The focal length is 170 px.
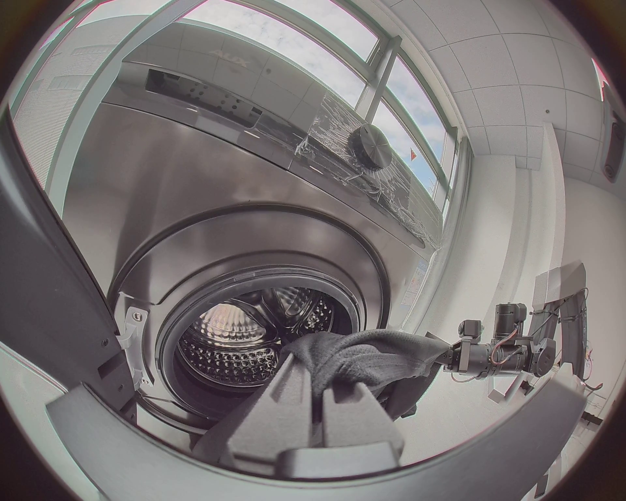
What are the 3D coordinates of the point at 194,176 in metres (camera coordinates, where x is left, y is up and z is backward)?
(0.096, 0.059, -0.113)

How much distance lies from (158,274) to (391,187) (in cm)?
29.0

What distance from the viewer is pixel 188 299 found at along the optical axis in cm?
14.0

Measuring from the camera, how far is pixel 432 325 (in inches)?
72.15

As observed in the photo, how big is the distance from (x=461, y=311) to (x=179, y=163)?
2581 mm

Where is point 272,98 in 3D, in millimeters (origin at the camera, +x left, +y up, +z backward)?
(35, 131, -114)

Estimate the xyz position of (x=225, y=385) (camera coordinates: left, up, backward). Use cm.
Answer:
(17.6, -27.2, -25.9)

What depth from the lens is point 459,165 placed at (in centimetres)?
166.2

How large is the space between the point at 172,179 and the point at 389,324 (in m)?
0.40

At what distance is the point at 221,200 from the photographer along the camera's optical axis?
13.0 cm

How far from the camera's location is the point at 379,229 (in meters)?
0.23

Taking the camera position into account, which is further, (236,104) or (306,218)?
(306,218)

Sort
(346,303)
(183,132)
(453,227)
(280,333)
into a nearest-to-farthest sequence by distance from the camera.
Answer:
(183,132) → (346,303) → (280,333) → (453,227)

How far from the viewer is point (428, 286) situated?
179.6cm

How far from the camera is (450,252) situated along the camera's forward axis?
1.82 meters

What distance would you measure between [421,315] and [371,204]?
220.0cm

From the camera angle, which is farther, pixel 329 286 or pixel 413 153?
pixel 413 153

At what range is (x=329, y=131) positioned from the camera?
15.0 centimetres

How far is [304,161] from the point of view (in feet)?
0.50

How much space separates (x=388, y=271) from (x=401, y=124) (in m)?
1.61

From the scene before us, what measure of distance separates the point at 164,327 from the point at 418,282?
0.43m

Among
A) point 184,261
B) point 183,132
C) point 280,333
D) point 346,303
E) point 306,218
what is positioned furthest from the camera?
point 280,333

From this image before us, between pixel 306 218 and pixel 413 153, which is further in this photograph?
pixel 413 153
